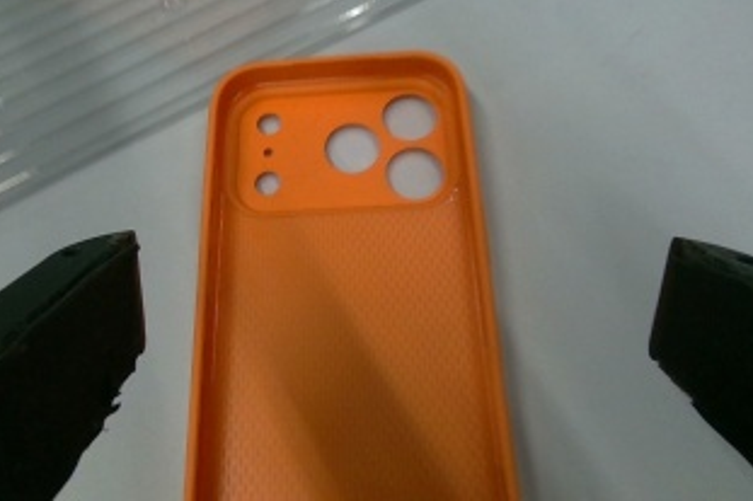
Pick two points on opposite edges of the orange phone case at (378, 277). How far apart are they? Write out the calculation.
Real span ≈ 8.0 cm
Edge pixels: (199, 277), (490, 277)
Span in the image = 490 − 199 = 291 px
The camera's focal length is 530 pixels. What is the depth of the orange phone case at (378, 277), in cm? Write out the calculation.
Depth = focal length × real span / span in the image = 530 × 8.0 / 291 = 14.6 cm
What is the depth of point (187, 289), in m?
0.151
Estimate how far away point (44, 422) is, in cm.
5.7
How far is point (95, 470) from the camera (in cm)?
13.4
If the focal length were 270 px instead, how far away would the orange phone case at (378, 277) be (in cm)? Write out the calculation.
Depth = focal length × real span / span in the image = 270 × 8.0 / 291 = 7.4 cm
